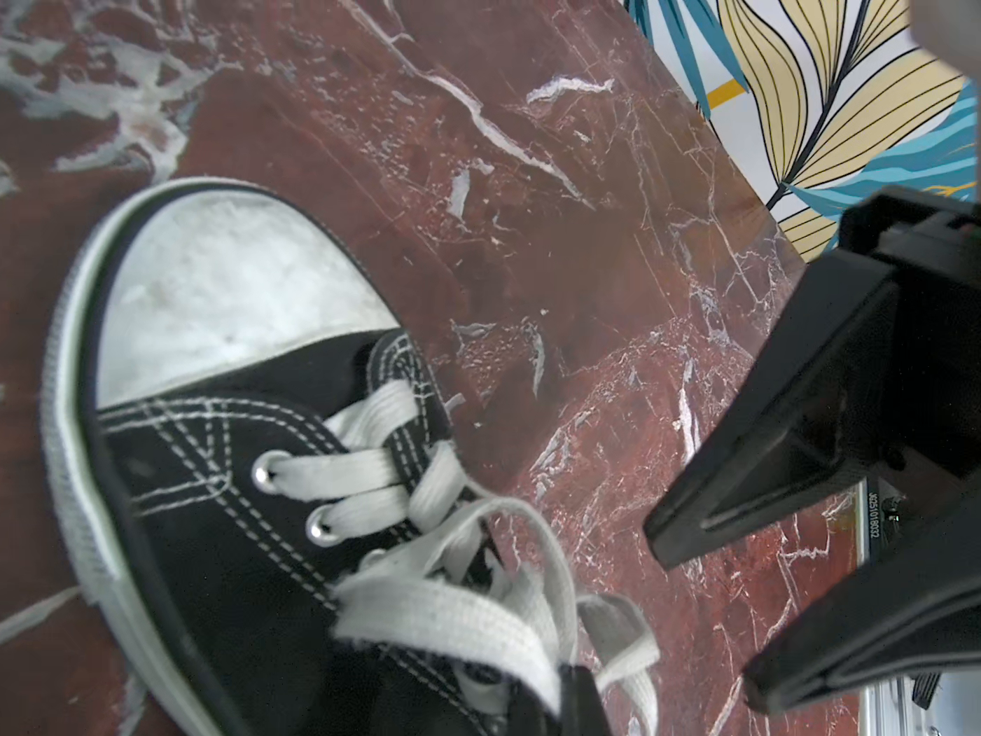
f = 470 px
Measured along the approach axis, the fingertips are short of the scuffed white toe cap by 0.053 meters.
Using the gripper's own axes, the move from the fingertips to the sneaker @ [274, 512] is 0.066 meters left, 0.019 meters up and 0.028 meters forward.
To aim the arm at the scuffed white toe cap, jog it 0.077 meters left and 0.064 meters up.
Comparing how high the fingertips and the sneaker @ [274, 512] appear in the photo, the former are lower.
